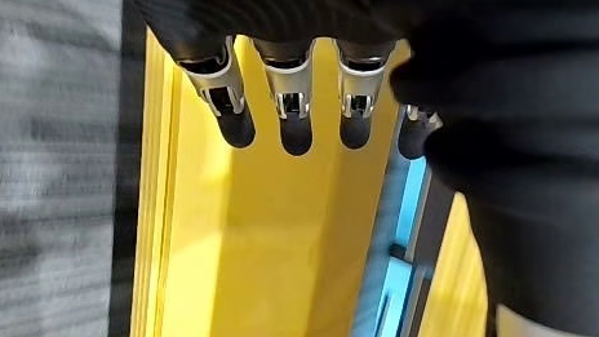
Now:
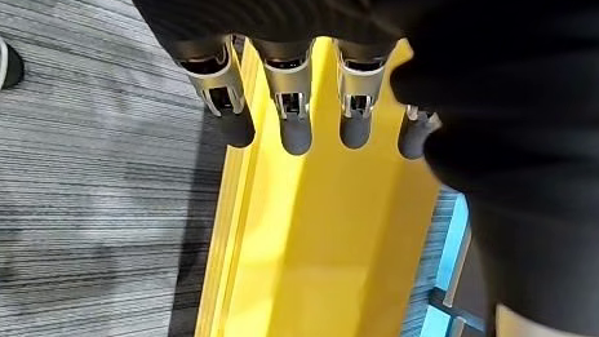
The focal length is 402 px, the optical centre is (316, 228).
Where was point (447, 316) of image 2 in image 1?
[408, 269]
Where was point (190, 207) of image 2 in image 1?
[118, 170]
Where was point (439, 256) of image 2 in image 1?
[397, 210]
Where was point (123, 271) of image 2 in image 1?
[46, 247]
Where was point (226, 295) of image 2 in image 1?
[161, 263]
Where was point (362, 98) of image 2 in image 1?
on the gripper
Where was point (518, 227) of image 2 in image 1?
on the gripper
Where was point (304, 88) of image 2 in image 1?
on the gripper
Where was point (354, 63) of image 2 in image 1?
on the gripper
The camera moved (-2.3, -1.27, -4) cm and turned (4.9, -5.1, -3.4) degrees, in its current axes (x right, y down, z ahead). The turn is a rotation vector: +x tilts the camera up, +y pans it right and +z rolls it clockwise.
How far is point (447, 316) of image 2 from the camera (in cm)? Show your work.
Same point in image 1: (408, 269)
Lens distortion: small
Without the rotation = (408, 269) rotated by (-4.9, 5.1, 3.4) degrees = (444, 312)
Shift in y = 312 - 316 = -4 px, too small to triangulate
Depth by eye ≈ 106.2 cm
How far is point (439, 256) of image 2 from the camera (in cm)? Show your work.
Same point in image 1: (397, 210)
Lens distortion: small
Without the rotation = (397, 210) rotated by (-4.9, 5.1, 3.4) degrees = (435, 250)
Shift in y = 250 - 256 = -6 px, too small to triangulate
Depth by eye ≈ 106.4 cm
